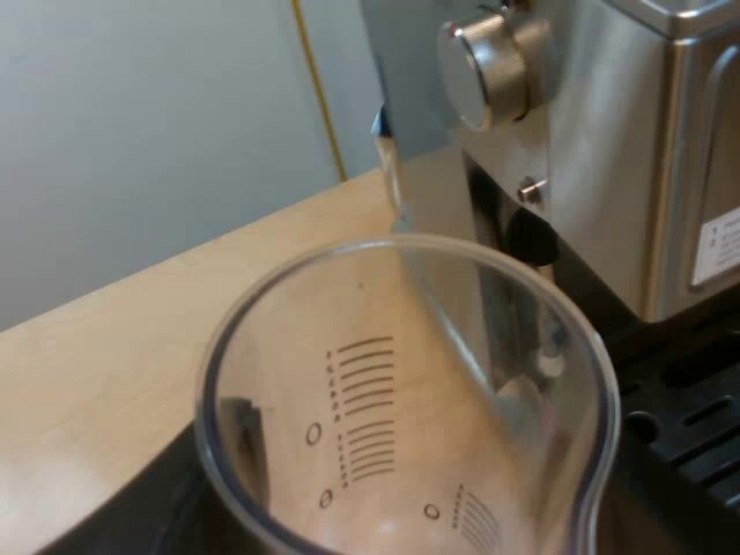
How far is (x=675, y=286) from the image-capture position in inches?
7.98

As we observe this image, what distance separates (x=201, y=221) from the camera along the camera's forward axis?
117.8cm

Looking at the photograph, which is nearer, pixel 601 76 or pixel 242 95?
pixel 601 76

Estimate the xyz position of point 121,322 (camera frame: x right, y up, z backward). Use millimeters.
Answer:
(-221, -23, -606)

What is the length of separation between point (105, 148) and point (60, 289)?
26.8cm

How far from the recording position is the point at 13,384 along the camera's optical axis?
0.583 m

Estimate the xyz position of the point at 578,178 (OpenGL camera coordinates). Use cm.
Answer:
(6.1, 3.6, -21.5)

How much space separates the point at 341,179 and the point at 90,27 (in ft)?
1.495

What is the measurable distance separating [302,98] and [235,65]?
118mm

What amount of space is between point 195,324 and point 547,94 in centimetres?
43.1

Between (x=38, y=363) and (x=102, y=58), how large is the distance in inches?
20.95

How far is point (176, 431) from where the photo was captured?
1.681 feet

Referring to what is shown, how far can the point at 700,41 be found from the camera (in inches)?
5.84

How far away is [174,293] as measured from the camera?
61.5 centimetres

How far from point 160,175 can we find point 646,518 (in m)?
1.104

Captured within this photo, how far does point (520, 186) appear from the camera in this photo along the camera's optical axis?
256 mm

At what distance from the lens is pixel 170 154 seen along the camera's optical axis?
1.082 metres

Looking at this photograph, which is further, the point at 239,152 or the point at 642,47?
the point at 239,152

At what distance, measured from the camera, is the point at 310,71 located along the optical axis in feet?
3.549

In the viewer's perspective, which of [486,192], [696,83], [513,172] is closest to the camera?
[696,83]

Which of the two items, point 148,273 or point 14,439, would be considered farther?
point 148,273

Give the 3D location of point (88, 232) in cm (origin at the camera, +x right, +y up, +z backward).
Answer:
(-45.8, 9.8, -111.2)

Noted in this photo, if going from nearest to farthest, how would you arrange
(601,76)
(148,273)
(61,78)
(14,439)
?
(601,76) < (14,439) < (148,273) < (61,78)
